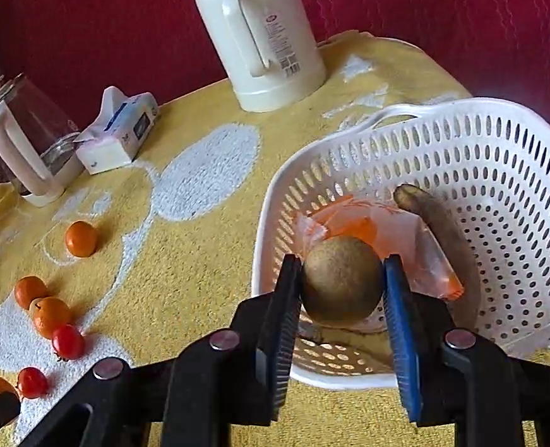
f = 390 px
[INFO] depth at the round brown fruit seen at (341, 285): 11 cm
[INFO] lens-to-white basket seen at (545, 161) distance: 17 cm
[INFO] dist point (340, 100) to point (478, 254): 26 cm
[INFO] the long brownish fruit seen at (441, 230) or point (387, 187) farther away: point (387, 187)
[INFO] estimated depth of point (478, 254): 22 cm
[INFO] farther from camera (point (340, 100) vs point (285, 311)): point (340, 100)
